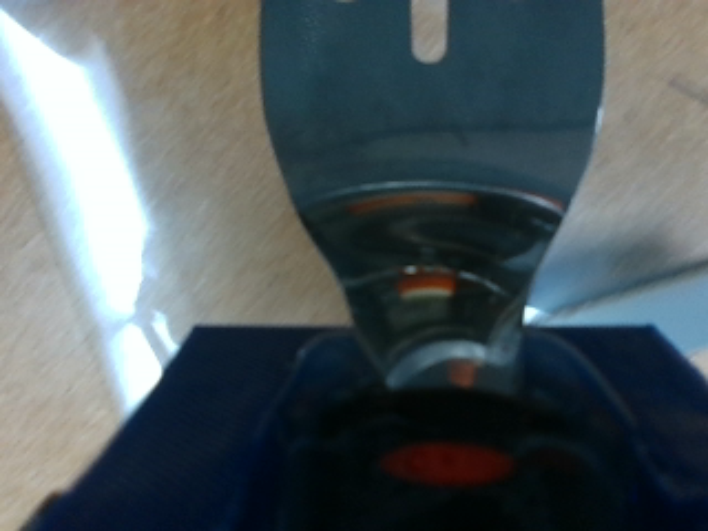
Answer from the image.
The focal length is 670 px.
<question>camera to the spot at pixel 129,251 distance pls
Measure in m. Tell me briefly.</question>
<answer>The spot at pixel 129,251 is at a depth of 0.247 m.</answer>
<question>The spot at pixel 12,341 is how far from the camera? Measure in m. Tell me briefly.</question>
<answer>Relative to the camera, the spot at pixel 12,341 sits at a depth of 0.247 m.</answer>
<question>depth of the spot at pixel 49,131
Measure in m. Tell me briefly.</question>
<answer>The spot at pixel 49,131 has a depth from the camera of 0.242 m.</answer>
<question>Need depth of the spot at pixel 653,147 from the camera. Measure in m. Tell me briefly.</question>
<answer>From the lens, the spot at pixel 653,147 is about 0.255 m away.</answer>
